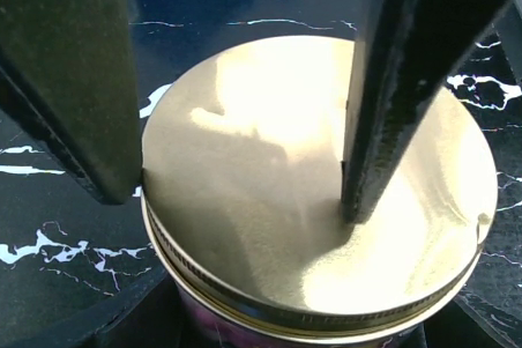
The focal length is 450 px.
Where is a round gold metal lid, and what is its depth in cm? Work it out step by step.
Location: (245, 135)
Edge pixels: (144, 183), (496, 183)
Span in the image = 496 - 144 = 352 px
True span ≈ 7.7 cm
Distance from the camera = focal length * true span / span in the image = 450 * 7.7 / 352 = 9.8 cm
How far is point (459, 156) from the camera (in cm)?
10.4
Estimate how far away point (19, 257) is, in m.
0.15
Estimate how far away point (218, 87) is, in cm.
11.1
